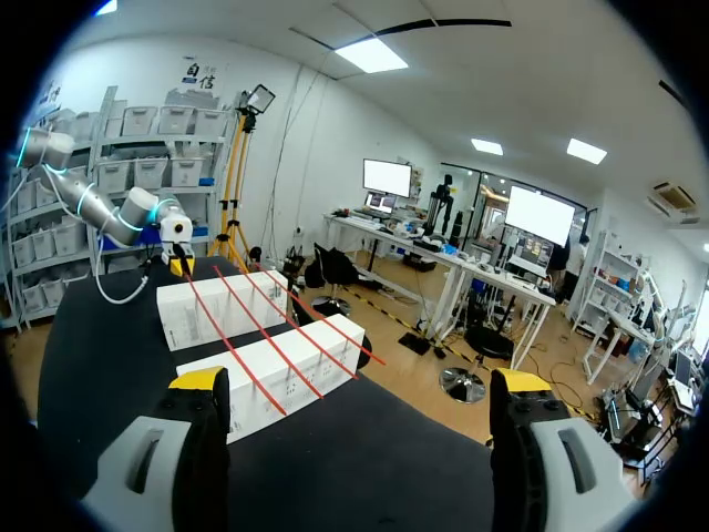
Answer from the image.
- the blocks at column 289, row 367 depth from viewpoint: 0.26 m
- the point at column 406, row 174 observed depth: 2.25 m
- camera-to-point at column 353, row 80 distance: 2.43 m
